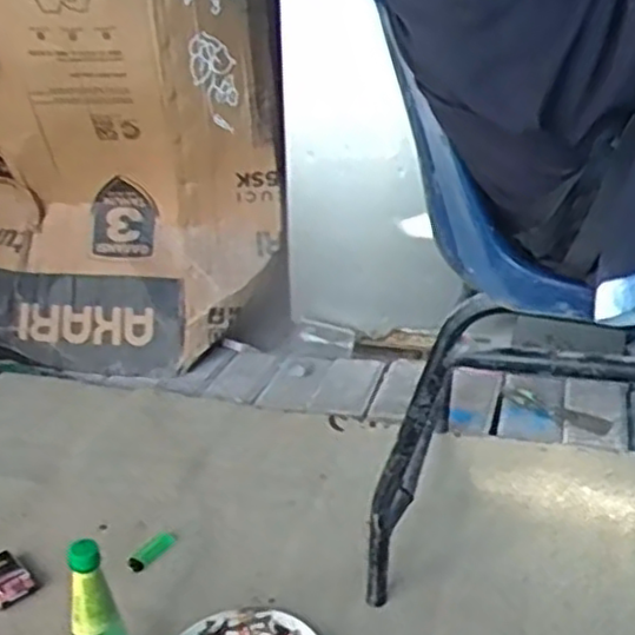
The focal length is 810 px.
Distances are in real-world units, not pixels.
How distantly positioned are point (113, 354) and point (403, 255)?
2.073ft

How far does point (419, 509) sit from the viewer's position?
1.185 meters

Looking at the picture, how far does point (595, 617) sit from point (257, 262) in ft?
3.172

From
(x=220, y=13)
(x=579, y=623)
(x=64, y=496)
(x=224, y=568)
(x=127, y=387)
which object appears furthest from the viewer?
(x=127, y=387)

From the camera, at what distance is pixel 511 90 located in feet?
2.195

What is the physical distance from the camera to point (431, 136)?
0.780 meters

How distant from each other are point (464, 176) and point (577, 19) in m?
0.169

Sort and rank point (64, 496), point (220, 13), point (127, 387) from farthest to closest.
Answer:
point (127, 387), point (220, 13), point (64, 496)

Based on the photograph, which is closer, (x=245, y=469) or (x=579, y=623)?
(x=579, y=623)

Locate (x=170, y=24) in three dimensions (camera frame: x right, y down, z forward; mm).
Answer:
(-256, -508, 1426)

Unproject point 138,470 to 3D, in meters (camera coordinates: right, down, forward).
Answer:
(-0.290, 0.248, 1.303)

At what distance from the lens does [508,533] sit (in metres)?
1.165

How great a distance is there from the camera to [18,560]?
114.9 cm

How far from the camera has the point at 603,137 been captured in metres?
0.673

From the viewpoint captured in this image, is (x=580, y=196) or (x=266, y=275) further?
(x=266, y=275)

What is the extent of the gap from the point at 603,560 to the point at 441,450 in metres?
0.345

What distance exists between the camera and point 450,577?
1069 millimetres

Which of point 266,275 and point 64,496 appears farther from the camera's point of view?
point 266,275

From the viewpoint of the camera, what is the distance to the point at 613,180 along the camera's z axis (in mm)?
674

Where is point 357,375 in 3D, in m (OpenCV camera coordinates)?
(0.082, 0.118, 1.652)

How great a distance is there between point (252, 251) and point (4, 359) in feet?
1.891

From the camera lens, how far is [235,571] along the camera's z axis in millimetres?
1114

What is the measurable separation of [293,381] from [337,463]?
1.175 ft
